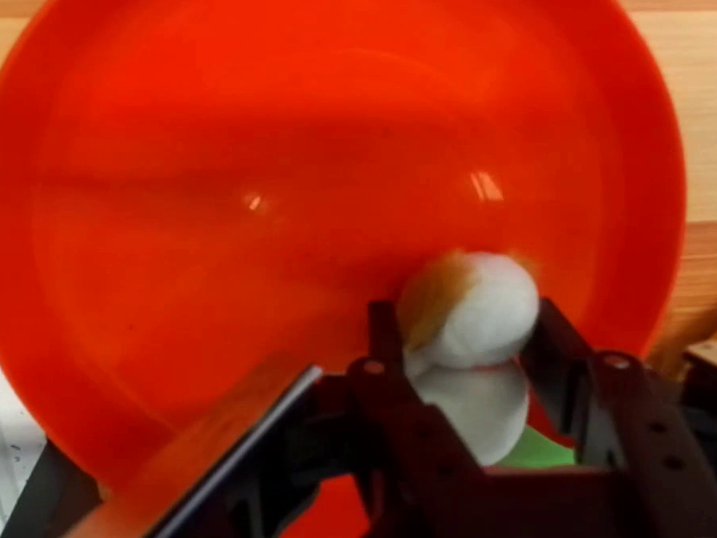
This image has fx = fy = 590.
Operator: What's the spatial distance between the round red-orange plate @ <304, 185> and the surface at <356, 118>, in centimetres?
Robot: 2.2 cm.
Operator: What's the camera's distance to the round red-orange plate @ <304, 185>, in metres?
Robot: 0.159 m.
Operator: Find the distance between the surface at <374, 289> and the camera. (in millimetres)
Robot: 173 mm.
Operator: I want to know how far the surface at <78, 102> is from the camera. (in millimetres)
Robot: 144 mm.
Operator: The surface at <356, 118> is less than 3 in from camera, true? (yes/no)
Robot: No.
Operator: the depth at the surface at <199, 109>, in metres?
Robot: 0.149 m.
